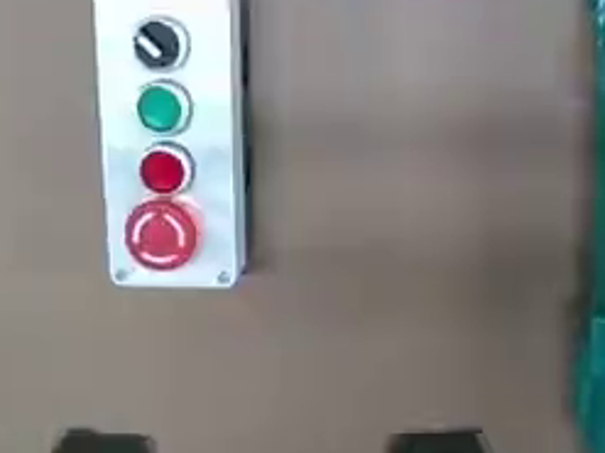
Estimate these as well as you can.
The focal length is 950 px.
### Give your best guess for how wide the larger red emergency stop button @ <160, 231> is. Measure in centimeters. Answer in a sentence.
The real-world width of the larger red emergency stop button @ <160, 231> is close to 3.8 centimeters.

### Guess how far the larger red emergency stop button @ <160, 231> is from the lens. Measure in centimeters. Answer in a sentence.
Relative to the camera, the larger red emergency stop button @ <160, 231> sits at a depth of 50.3 centimeters.

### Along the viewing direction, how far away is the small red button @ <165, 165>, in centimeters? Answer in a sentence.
The small red button @ <165, 165> is at a depth of 50.0 centimeters.

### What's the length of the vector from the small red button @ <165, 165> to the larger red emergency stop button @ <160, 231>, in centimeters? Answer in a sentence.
The distance separating the small red button @ <165, 165> and the larger red emergency stop button @ <160, 231> is roughly 3.5 centimeters.

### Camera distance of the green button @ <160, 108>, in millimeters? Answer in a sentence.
The distance from the camera to the green button @ <160, 108> is 494 millimeters.

